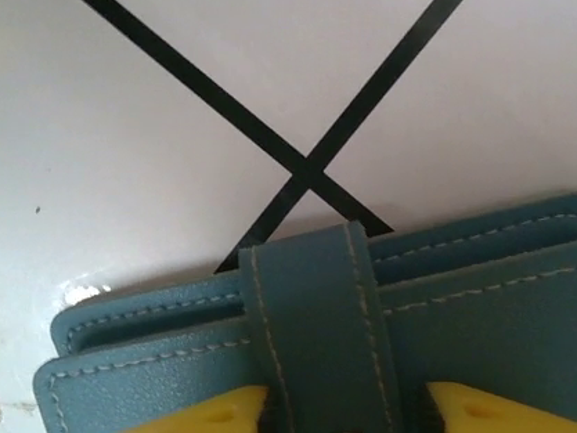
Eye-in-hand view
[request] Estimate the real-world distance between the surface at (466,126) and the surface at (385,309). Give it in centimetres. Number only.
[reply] 3.5
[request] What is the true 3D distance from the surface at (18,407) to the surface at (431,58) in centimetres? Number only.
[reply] 10.8
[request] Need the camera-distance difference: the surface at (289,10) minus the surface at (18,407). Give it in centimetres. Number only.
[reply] -2.3
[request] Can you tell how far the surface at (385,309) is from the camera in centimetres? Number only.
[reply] 8.8
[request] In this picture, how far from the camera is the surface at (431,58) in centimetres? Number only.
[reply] 9.3
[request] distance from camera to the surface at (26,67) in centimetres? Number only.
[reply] 10.6
